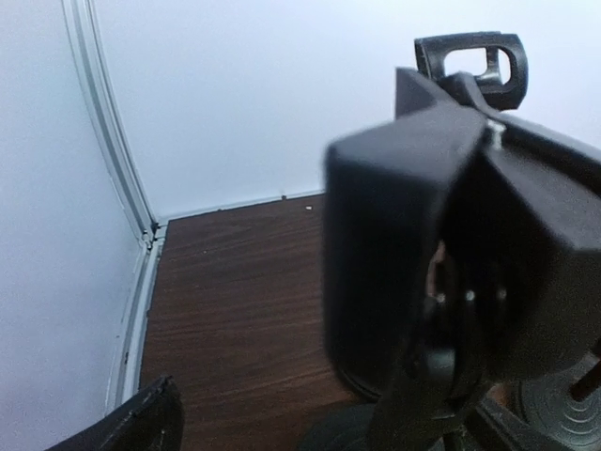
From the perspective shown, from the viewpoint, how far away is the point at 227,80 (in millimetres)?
369

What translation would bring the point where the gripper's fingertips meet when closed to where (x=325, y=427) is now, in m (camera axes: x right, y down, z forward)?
(0.011, 0.082, 0.103)

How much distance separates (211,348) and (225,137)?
11.17 inches

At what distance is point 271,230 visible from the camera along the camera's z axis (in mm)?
397

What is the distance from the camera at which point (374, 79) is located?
15.97 inches

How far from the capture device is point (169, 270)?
0.35 metres

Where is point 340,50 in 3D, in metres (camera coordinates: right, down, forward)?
(0.042, -0.248, 0.374)

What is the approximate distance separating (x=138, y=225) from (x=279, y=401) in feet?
1.14

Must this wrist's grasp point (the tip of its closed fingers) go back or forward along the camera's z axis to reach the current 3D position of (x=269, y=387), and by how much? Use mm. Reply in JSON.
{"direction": "forward", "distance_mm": 141}

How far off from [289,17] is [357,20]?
91 mm

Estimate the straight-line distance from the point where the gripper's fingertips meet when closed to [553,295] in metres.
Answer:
0.08

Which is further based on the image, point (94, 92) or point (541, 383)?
point (94, 92)

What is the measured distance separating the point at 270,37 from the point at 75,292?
0.37 metres

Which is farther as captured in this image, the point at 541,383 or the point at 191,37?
the point at 191,37

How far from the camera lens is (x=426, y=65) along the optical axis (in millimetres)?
111

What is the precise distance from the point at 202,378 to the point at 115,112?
350 mm

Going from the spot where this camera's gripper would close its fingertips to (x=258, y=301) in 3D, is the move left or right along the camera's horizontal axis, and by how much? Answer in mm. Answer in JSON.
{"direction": "left", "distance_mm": 51}

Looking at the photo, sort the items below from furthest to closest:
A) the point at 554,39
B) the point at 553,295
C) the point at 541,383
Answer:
the point at 554,39 > the point at 541,383 > the point at 553,295

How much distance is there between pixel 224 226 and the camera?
40.9cm

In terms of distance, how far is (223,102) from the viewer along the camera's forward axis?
1.267ft

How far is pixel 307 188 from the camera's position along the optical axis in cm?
49.0

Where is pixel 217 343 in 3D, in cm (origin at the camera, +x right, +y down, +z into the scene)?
(-8.3, 9.8, 26.9)

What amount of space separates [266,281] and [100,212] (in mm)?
230

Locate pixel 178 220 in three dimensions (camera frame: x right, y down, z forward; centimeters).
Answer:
(-18.7, -2.2, 42.8)

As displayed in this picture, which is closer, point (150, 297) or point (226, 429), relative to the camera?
point (226, 429)

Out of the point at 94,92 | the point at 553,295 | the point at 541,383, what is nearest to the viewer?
the point at 553,295

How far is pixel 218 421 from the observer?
0.687 ft
